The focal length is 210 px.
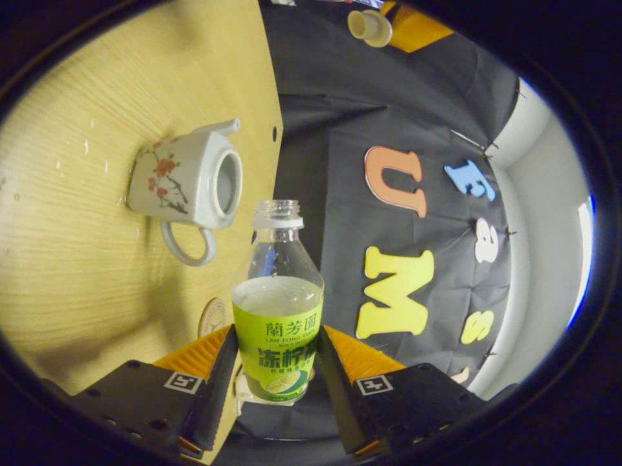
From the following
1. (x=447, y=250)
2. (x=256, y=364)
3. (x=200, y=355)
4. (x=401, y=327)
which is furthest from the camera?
(x=447, y=250)

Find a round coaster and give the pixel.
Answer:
[215, 317]

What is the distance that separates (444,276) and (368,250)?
0.402 meters

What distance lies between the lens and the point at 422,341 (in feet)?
2.106

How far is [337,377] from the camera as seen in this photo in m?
0.074

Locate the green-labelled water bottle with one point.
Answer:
[279, 311]

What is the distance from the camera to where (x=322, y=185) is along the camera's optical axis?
0.737m

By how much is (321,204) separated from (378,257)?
28.8 cm

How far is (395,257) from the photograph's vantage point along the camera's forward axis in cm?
70.3

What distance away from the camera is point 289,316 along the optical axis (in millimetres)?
99

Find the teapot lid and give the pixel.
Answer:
[368, 27]

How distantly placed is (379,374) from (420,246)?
2.549 feet

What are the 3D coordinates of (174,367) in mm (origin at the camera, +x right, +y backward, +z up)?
(-60, -59, -71)

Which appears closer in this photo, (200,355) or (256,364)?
(200,355)

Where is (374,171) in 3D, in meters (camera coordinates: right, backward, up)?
(0.268, -0.798, 0.288)

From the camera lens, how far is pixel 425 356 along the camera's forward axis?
0.622 meters

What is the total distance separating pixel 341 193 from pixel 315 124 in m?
0.421

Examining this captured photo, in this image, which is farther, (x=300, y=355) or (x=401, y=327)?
(x=401, y=327)

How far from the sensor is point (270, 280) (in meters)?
0.107

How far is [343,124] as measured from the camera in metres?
0.855
